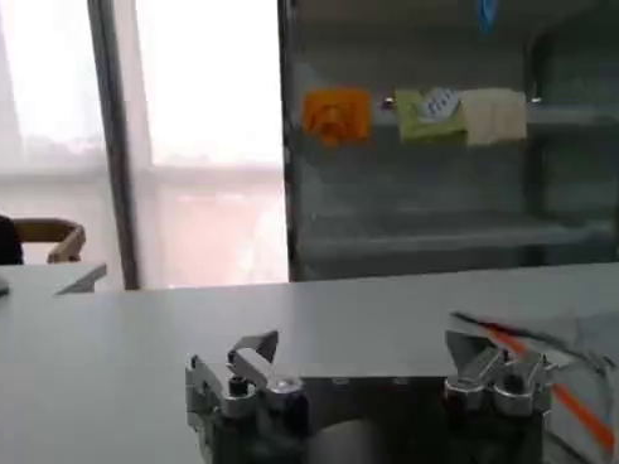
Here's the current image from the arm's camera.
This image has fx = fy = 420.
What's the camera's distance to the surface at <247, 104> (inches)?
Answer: 65.8 in
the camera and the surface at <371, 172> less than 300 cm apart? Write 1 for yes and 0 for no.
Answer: 1
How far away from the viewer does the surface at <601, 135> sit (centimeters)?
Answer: 117.2 cm
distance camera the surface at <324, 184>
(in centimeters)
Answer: 152.9 cm
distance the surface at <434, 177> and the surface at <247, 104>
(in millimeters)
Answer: 784 mm
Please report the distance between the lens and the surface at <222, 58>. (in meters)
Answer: 1.645 m
